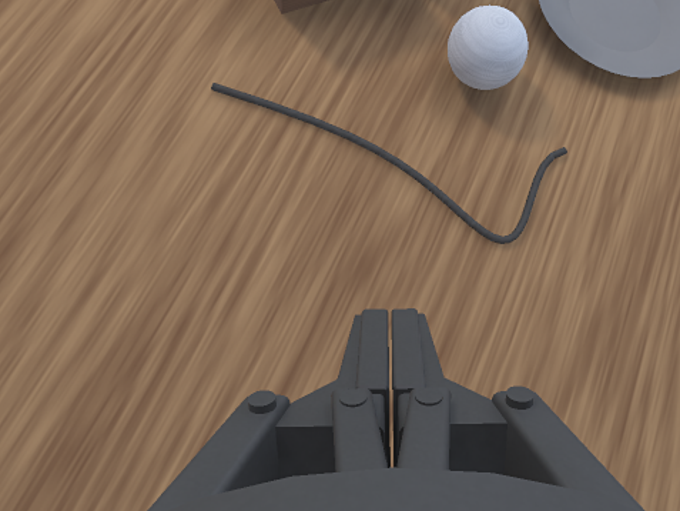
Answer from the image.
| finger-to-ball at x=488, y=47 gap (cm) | 30.9 |
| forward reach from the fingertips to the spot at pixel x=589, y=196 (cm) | 29.2 |
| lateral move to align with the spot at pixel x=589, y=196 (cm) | right 14.6 |
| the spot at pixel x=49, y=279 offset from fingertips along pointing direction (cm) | 20.0 |
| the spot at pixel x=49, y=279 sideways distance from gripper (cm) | left 19.9 |
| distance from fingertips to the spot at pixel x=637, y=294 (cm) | 31.7 |
